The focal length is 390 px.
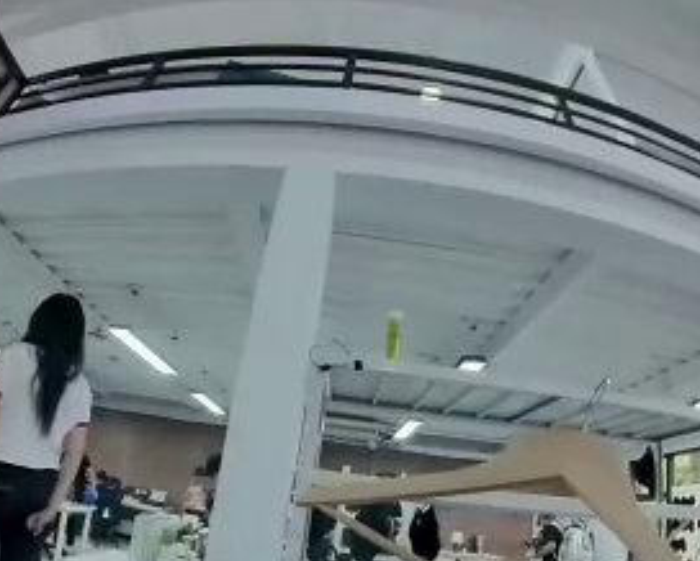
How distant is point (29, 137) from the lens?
6.186 feet

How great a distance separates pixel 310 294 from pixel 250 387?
398mm

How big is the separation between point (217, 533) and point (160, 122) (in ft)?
6.29

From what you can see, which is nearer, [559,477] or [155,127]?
[559,477]

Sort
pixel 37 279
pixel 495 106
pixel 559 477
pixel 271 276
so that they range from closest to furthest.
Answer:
pixel 559 477 → pixel 271 276 → pixel 495 106 → pixel 37 279

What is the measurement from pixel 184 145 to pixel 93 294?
245.4 cm

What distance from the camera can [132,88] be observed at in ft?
8.08

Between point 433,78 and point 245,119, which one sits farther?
point 433,78

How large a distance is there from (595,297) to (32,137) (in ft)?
12.32

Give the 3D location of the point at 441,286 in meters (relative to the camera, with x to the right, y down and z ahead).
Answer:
(0.661, 0.032, 2.847)

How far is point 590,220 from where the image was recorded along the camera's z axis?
5.688ft

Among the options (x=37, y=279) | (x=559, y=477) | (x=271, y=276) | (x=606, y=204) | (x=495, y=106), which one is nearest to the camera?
(x=559, y=477)

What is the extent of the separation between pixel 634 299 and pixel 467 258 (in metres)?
1.34

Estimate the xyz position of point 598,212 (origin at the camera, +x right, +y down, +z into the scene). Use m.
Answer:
(1.161, -0.375, 1.750)

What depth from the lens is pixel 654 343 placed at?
9.960ft

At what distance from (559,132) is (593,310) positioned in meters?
1.57

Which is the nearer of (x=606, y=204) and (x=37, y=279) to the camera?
(x=606, y=204)

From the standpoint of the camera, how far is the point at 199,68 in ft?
8.37

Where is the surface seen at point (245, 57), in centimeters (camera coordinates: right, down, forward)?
(-67.9, -156.6, 263.0)

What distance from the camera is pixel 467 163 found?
1810 millimetres

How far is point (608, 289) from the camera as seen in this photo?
255.3cm

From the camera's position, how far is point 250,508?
39.36 inches

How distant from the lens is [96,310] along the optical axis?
3719mm
